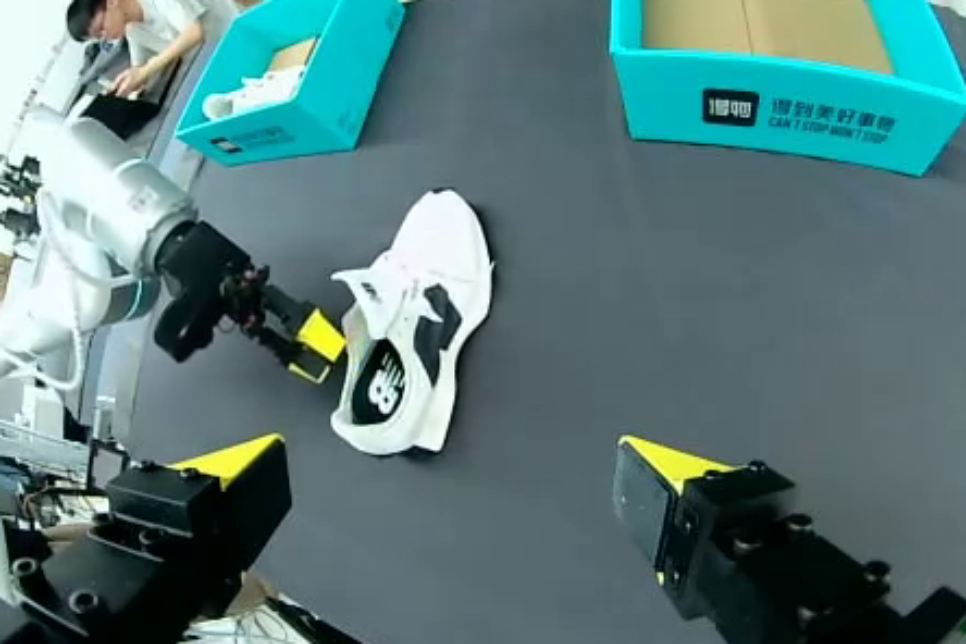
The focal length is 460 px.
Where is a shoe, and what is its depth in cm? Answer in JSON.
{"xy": [410, 320], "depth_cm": 42.2}
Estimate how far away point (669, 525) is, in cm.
7.4
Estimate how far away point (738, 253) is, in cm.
38.4
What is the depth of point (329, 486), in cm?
51.3
